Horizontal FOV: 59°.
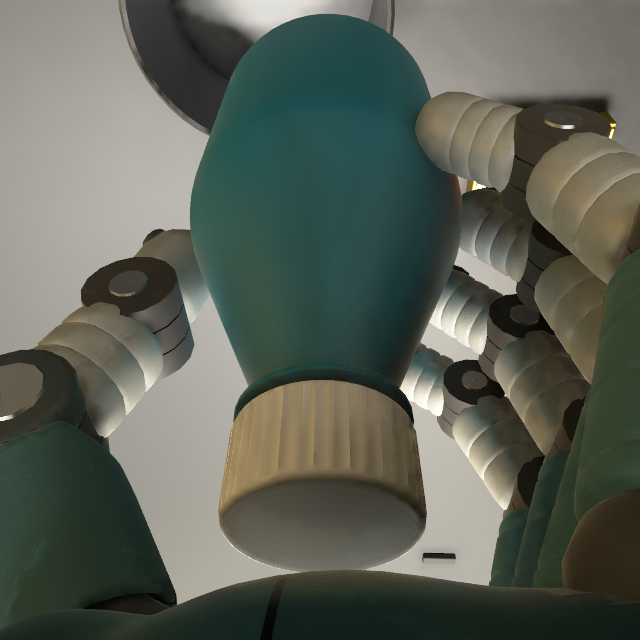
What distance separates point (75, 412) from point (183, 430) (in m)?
0.461

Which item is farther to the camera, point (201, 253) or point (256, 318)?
point (201, 253)

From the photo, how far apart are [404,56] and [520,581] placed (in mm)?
131

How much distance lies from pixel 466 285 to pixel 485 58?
0.219 metres

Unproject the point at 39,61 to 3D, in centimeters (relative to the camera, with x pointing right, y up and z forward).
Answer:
(-15.7, 14.5, 31.4)

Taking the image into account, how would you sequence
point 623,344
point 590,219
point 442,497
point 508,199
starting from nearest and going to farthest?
point 623,344 → point 590,219 → point 508,199 → point 442,497

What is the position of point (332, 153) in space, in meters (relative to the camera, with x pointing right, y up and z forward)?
(0.002, 0.032, 0.106)

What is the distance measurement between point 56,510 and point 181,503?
23.48 inches

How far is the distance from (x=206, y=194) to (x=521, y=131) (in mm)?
63

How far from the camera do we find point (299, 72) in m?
0.125

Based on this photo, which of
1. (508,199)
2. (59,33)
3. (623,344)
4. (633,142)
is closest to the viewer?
(623,344)

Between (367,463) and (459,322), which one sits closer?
(367,463)

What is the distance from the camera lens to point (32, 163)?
0.357 m

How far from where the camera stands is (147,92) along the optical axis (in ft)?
1.063

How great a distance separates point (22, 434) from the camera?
9.1 centimetres

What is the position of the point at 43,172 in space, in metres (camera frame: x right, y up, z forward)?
(-0.178, 0.095, 0.361)

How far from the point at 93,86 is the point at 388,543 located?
1.065 ft

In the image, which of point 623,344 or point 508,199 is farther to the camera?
point 508,199

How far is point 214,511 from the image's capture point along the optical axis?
64.5cm

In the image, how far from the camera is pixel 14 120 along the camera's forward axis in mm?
338

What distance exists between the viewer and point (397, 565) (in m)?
0.720

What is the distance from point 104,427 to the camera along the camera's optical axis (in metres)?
0.108

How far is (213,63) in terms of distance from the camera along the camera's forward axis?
0.308 metres
